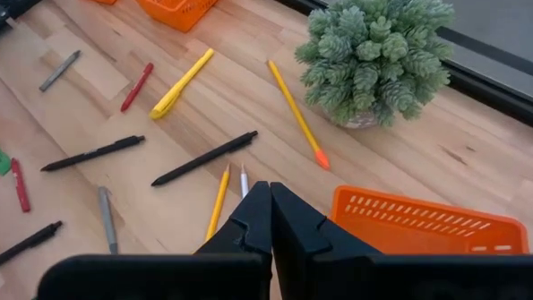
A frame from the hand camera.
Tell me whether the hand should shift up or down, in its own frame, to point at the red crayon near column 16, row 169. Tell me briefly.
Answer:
It's down.
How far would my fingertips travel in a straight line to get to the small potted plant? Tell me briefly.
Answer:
About 8 in from the small potted plant.
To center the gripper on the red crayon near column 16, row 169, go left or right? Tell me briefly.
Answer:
Left, as far as I can tell.
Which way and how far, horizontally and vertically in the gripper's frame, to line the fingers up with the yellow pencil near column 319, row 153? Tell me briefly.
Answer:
The gripper should go 3 in right and 3 in down.
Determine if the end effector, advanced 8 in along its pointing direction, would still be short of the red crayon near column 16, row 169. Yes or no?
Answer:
Yes
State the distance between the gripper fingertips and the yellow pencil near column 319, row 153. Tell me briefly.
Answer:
Looks like 10 in.
